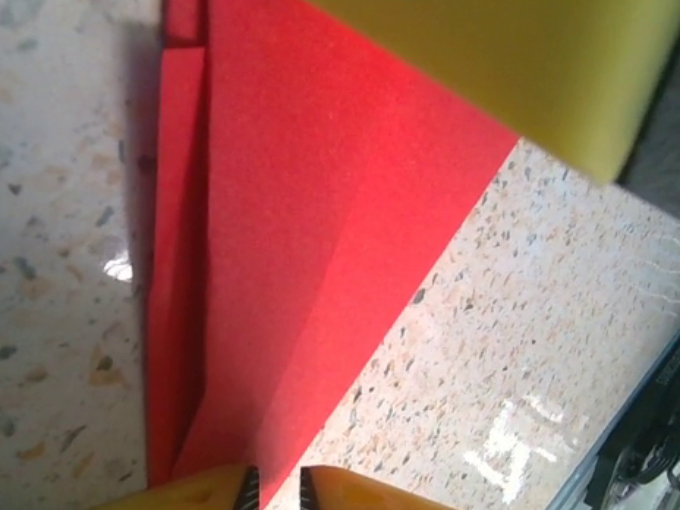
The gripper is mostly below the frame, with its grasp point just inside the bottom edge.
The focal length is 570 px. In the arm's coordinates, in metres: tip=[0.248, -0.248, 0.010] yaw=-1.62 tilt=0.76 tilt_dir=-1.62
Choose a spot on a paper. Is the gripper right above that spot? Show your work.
Paper: pixel (312, 224)
Going straight down, the gripper lands at: (258, 478)
Offset right in the image ≈ 0.009 m
Offset up in the image ≈ 0.043 m
Image right, in the arm's axes = (cos(yaw), sin(yaw)) = (cos(-1.62), sin(-1.62)) = (-0.049, -0.999)
Image up, in the arm's axes = (-sin(yaw), cos(yaw)) = (0.999, -0.049)
Move = offset right · image right + offset up · image up = 0.009 · (-0.049, -0.999) + 0.043 · (0.999, -0.049) = (0.043, -0.011) m
Goal = tip + move = (0.248, -0.248) + (0.043, -0.011) = (0.291, -0.259) m
Length of the move = √(0.043² + (-0.011)²) = 0.044 m
Lined up (within 0.02 m)? 0.044 ≥ 0.02, so no
